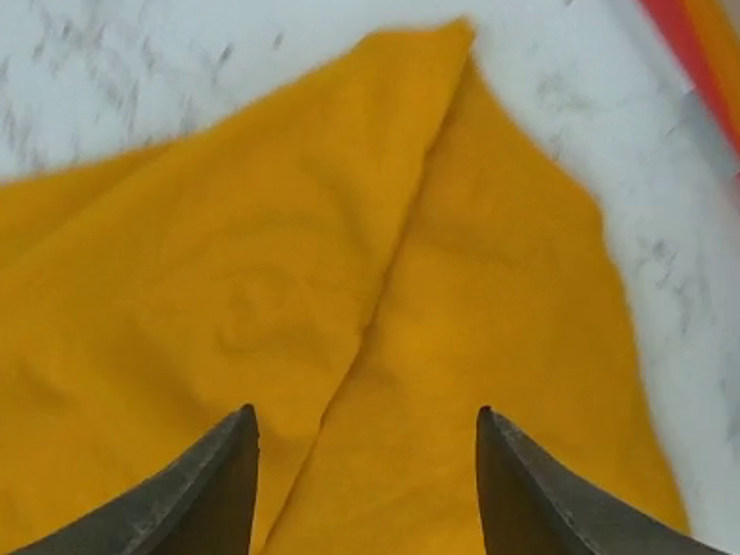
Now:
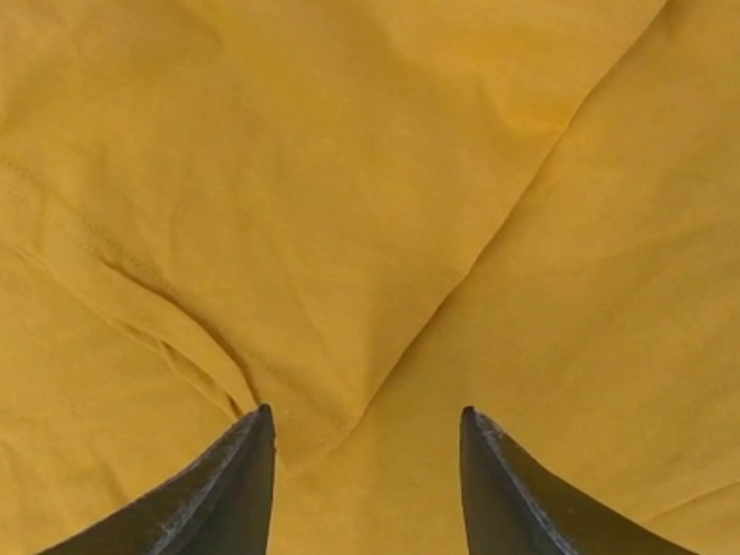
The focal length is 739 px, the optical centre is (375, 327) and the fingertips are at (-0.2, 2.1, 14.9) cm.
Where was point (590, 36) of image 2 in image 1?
[319, 372]
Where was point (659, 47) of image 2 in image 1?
[371, 366]
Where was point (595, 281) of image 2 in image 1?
[352, 533]
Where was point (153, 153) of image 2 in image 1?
[44, 491]
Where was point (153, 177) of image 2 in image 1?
[47, 509]
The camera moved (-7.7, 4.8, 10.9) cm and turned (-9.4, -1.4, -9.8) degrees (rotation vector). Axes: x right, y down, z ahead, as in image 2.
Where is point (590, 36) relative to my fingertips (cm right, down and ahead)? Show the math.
In image 1: (319, 372)
Lens distortion: small
Corrected for the turn = (319, 372) rotated by (9.4, 1.4, 9.8) degrees = (340, 242)
Parallax in x = 340 - 590 = -250 px
Pixels from centre = 340 - 375 = -35 px
Depth = (focal length * move right - pixels from centre * move ahead) / parallax = (739 * (-7.7) - (-35) * 10.9) / (-250) = (-5690.3 - (-381.5)) / (-250) = -5308.8 / (-250) = 21.2 cm
Right of the camera = (x - centre x) * depth / focal length = (590 - 375) * 21.2 / 739 = 6.2 cm
Down from the camera = (y - centre y) * depth / focal length = (36 - 327) * 21.2 / 739 = -8.3 cm
From the fingertips = (right, down, depth) - fingertips = (6.2, -8.3, 21.2) - (-0.2, 2.1, 14.9) = (6.4, -10.4, 6.3) cm
If I closed now, would that point be between the fingertips? no
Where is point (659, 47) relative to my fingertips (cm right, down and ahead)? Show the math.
In image 1: (371, 366)
Lens distortion: small
Corrected for the turn = (371, 366) rotated by (9.4, 1.4, 9.8) degrees = (393, 245)
Parallax in x = 393 - 659 = -266 px
Pixels from centre = 393 - 375 = 18 px
Depth = (focal length * move right - pixels from centre * move ahead) / parallax = (739 * (-7.7) - 18 * 10.9) / (-266) = (-5690.3 - 196.2) / (-266) = -5886.5 / (-266) = 22.1 cm
Right of the camera = (x - centre x) * depth / focal length = (659 - 375) * 22.1 / 739 = 8.5 cm
Down from the camera = (y - centre y) * depth / focal length = (47 - 327) * 22.1 / 739 = -8.4 cm
From the fingertips = (right, down, depth) - fingertips = (8.5, -8.4, 22.1) - (-0.2, 2.1, 14.9) = (8.7, -10.5, 7.2) cm
If I closed now, would that point be between the fingertips? no
